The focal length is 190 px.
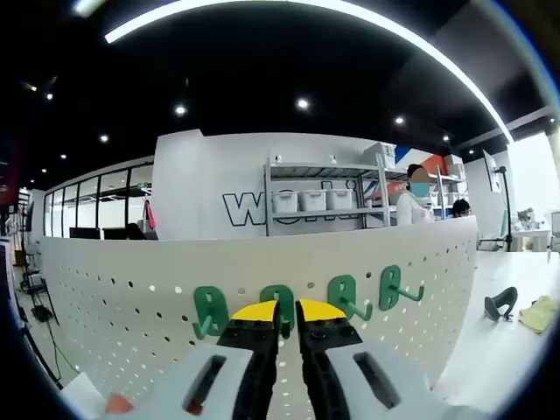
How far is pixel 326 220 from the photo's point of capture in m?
2.629

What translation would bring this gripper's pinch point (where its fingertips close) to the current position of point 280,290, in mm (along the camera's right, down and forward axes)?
(-1, 5, 1)

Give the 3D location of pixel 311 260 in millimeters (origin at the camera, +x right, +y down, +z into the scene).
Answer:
(19, 34, 132)

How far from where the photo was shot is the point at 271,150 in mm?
2620

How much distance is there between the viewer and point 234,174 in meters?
2.504

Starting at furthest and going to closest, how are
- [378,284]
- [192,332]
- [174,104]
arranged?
[174,104], [378,284], [192,332]

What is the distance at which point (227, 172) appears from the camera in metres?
2.488

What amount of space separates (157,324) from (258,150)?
2.699 meters

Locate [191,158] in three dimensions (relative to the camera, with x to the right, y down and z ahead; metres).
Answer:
(-1.315, -0.780, 2.283)

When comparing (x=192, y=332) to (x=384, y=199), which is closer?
(x=192, y=332)

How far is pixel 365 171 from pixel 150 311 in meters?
2.698

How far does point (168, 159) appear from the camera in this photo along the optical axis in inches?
86.47

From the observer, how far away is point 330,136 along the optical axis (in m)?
2.798

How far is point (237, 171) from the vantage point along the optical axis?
2518 mm

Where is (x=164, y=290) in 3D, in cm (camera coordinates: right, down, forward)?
(-9.6, 6.0, 11.5)

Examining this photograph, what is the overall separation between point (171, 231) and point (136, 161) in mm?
1987

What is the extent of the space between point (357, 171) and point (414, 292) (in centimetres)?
252.0

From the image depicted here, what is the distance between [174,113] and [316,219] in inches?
105.23

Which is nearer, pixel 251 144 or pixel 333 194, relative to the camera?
pixel 333 194

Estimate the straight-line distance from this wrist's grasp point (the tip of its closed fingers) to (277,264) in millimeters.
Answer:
15

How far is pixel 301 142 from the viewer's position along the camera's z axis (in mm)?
2704

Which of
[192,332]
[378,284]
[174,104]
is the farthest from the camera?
[174,104]

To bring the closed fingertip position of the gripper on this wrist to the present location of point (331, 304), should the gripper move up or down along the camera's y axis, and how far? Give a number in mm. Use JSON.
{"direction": "down", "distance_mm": 21}

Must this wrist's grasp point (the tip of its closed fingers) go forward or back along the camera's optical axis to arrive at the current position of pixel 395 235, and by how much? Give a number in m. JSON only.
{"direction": "forward", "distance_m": 0.020}

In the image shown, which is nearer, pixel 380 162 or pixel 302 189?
pixel 380 162

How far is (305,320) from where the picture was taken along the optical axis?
0.254 feet

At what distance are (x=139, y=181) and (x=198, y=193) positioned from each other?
5.420ft
